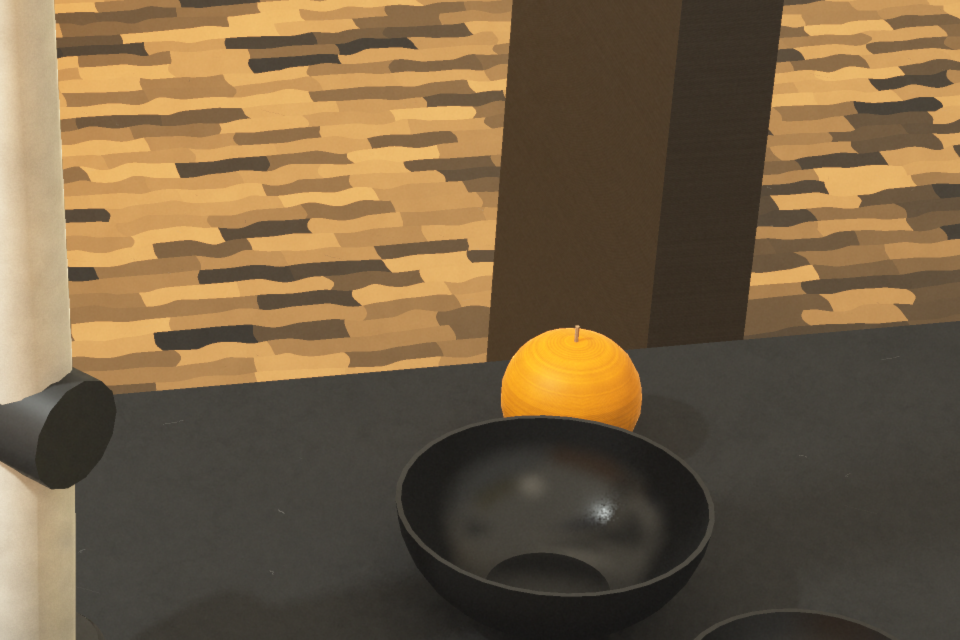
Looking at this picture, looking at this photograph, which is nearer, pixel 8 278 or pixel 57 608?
pixel 8 278

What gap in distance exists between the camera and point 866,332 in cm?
210.7

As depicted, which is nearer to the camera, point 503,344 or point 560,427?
point 560,427

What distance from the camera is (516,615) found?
5.740 ft

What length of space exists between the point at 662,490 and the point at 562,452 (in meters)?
0.06

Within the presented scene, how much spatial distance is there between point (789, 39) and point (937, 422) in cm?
212.9

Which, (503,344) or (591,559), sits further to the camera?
(503,344)

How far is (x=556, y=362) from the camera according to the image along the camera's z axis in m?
1.92

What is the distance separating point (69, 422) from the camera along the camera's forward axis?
162.1 centimetres

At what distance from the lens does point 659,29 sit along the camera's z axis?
8.826 feet

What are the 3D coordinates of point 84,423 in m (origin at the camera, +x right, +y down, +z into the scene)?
(-0.196, 0.051, 1.632)

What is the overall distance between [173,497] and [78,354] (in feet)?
4.90

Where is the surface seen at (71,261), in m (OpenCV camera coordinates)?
(-0.438, -0.063, 3.535)

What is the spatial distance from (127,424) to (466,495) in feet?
0.74

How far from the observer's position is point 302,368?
11.087 ft

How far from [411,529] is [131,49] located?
7.448ft

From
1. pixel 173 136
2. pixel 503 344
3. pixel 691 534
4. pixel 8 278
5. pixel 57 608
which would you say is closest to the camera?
pixel 8 278

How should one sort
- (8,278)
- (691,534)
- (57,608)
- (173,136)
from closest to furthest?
(8,278)
(57,608)
(691,534)
(173,136)

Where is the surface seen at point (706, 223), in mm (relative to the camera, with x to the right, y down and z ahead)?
(188, -80, 2745)

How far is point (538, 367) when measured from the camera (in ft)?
6.29

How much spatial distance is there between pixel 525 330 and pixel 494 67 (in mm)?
878

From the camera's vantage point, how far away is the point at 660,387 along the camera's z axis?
80.15 inches

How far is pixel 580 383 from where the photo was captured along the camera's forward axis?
1909mm
